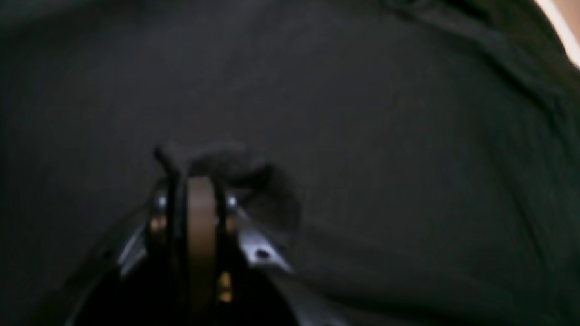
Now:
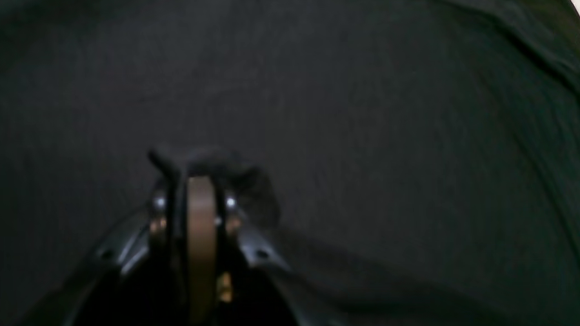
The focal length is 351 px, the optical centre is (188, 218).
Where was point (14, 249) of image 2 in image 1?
[81, 181]
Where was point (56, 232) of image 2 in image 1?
[115, 172]
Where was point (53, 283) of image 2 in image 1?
[111, 211]
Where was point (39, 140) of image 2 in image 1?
[104, 96]
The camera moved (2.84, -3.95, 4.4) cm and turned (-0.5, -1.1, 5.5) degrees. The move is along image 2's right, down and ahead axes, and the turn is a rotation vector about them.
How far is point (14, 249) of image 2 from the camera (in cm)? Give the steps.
Same point in image 1: (81, 181)
Lens distortion: small
Corrected for the turn = (81, 181) rotated by (0.5, 1.1, -5.5) degrees = (85, 188)
Shift in x = 85 - 14 = 71 px
Pixels from centre = 85 - 188 = -103 px
Depth = (focal length * move right - pixels from centre * move ahead) / shift = (351 * 2.84 - (-103) * 4.4) / 71 = (996.84 - (-453.2)) / 71 = 1450.04 / 71 = 20.4 cm
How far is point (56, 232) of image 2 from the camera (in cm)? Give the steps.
Same point in image 1: (115, 172)
Lens distortion: small
Corrected for the turn = (115, 172) rotated by (0.5, 1.1, -5.5) degrees = (118, 176)
Shift in x = 118 - 56 = 62 px
Pixels from centre = 118 - 188 = -70 px
Depth = (focal length * move right - pixels from centre * move ahead) / shift = (351 * 2.84 - (-70) * 4.4) / 62 = (996.84 - (-308)) / 62 = 1304.84 / 62 = 21.0 cm
